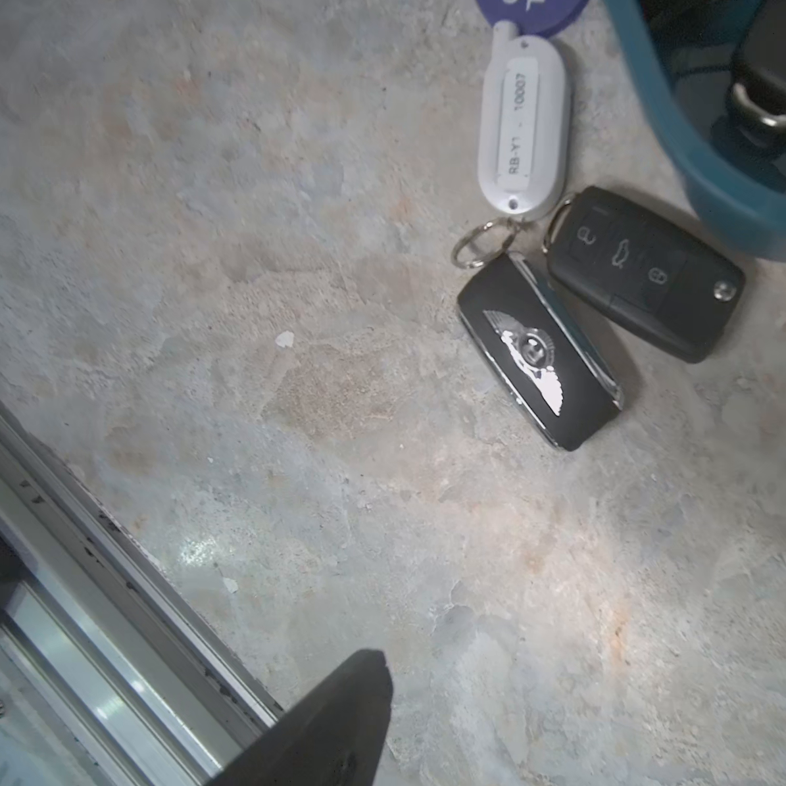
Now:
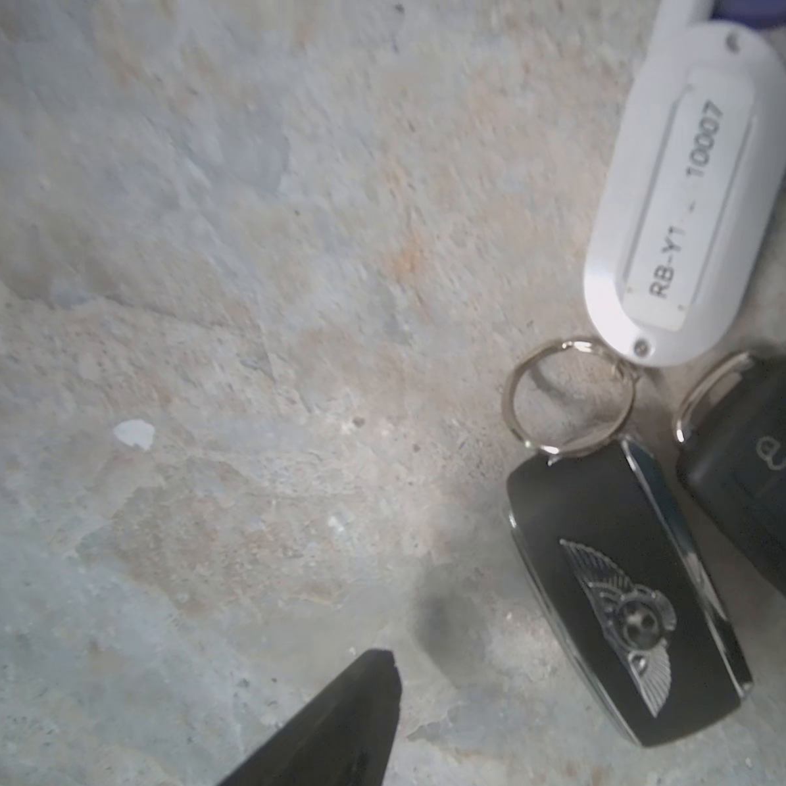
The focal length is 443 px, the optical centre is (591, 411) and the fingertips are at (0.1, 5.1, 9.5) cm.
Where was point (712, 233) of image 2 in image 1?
[533, 134]
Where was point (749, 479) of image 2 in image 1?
[579, 254]
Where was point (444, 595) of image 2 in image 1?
[447, 397]
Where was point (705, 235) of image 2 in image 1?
[530, 136]
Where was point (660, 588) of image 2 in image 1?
[541, 327]
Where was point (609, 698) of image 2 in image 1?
[528, 408]
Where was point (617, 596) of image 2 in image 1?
[518, 336]
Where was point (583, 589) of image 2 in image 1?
[499, 335]
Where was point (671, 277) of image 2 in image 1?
[518, 162]
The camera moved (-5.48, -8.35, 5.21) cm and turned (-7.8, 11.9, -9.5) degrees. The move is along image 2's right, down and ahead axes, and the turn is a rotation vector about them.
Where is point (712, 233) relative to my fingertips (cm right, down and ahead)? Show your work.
In image 1: (533, 134)
Lens distortion: small
Without the rotation = (533, 134) rotated by (7.8, -11.9, 9.5) degrees = (484, 12)
Disparity in x = 484 - 712 = -228 px
Pixels from centre = 484 - 591 = -107 px
Depth = (focal length * move right - pixels from centre * move ahead) / disparity = (443 * (-5.48) - (-107) * 5.21) / (-228) = (-2427.64 - (-557.47)) / (-228) = -1870.17 / (-228) = 8.2 cm
Right of the camera ≈ 2.2 cm
Down from the camera ≈ -3.1 cm
From the fingertips = (right, down, depth) - fingertips = (2.2, -3.1, 8.2) - (0.1, 5.1, 9.5) = (2.1, -8.2, -1.3) cm
If I closed now, would that point be between the fingertips? no
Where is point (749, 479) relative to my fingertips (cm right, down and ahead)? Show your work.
In image 1: (579, 254)
Lens distortion: small
Without the rotation = (579, 254) rotated by (7.8, -11.9, 9.5) degrees = (516, 170)
Disparity in y = 170 - 479 = -309 px
Pixels from centre = 170 - 411 = -241 px
Depth = (focal length * move down - pixels from centre * move ahead) / disparity = (443 * (-8.35) - (-241) * 5.21) / (-309) = (-3699.05 - (-1255.61)) / (-309) = -2443.44 / (-309) = 7.9 cm
Right of the camera = (x - centre x) * depth / focal length = (749 - 591) * 7.9 / 443 = 2.8 cm
Down from the camera = (y - centre y) * depth / focal length = (479 - 411) * 7.9 / 443 = 1.2 cm
From the fingertips = (right, down, depth) - fingertips = (2.8, 1.2, 7.9) - (0.1, 5.1, 9.5) = (2.7, -3.9, -1.6) cm
If I closed now, would that point be between the fingertips? no
